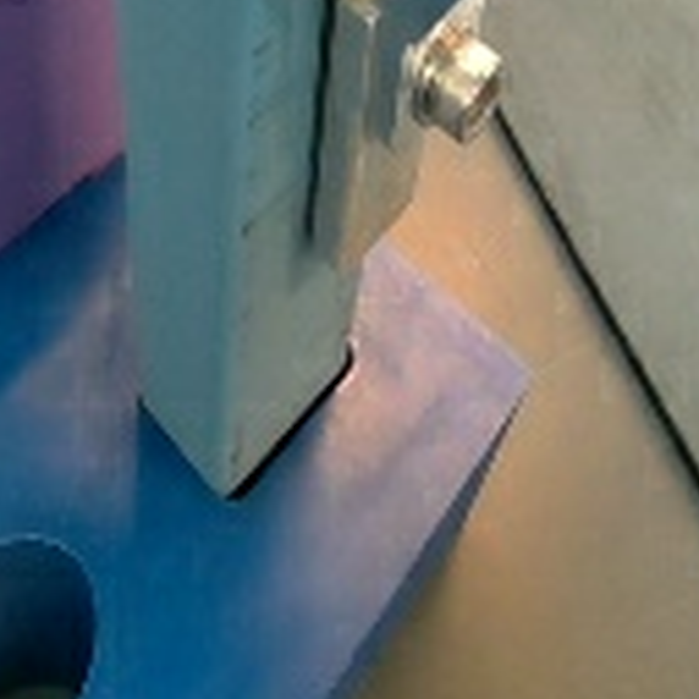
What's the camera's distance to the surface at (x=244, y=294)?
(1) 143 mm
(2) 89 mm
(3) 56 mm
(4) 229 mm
(1)
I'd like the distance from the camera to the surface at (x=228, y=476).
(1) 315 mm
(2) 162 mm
(2)
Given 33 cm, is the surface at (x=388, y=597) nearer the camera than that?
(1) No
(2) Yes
(2)
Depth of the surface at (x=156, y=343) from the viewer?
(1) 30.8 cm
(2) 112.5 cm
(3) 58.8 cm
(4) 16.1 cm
(4)
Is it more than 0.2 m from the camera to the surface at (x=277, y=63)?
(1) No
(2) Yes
(1)
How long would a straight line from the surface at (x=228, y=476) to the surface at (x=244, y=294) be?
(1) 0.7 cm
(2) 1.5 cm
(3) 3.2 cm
(3)
